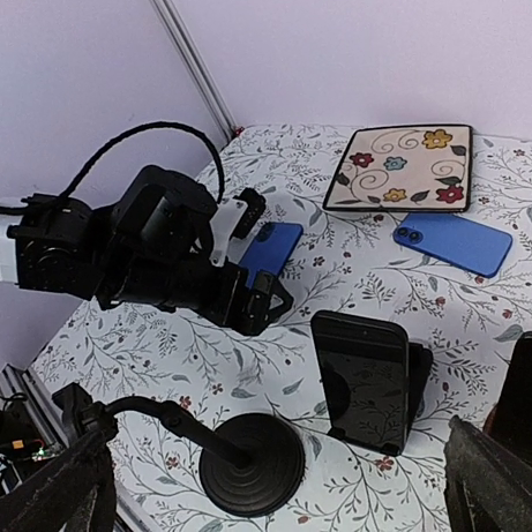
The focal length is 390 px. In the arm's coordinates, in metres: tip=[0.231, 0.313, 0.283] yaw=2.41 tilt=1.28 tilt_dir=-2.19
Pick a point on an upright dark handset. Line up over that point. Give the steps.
Upright dark handset: pixel (365, 376)
Where the gripper would land: (397, 529)
Error right in the image ≈ 0.005 m, after correcting for the viewing angle (in raw pixels, the point is left of the landing spot)
Error up in the image ≈ 0.104 m
Image right, in the arm's axes = (cos(yaw), sin(yaw)) = (cos(2.41), sin(2.41)) = (-0.744, 0.668)
Image up, in the arm's axes = (-sin(yaw), cos(yaw)) = (-0.668, -0.744)
Move = error right × image right + error up × image up = 0.005 × (-0.744, 0.668) + 0.104 × (-0.668, -0.744) = (-0.073, -0.074) m
Goal = tip + move = (0.231, 0.313) + (-0.073, -0.074) = (0.158, 0.239) m
Distance to move = √((-0.073)² + (-0.074)²) = 0.104 m
Lined up before the move (within 0.02 m)? 0.104 ≥ 0.02, so no
